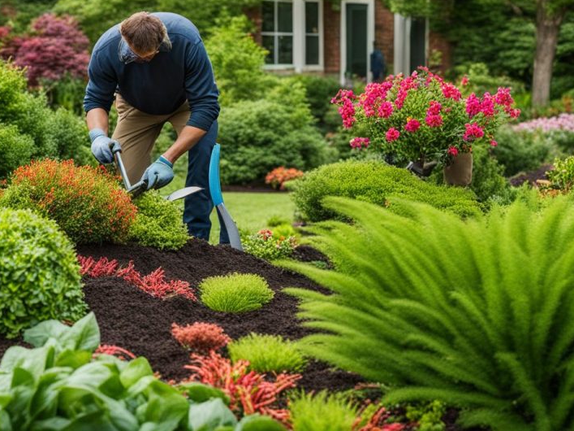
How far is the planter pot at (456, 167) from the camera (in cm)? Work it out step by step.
Edges: (462, 152), (462, 186)
True span ~ 27.6 cm
Span in pixels = 186 - 152 = 34 px
Focal length ~ 910 px
Distance = focal length * true span / span in pixels = 910 * 27.6 / 34 = 738.7 cm
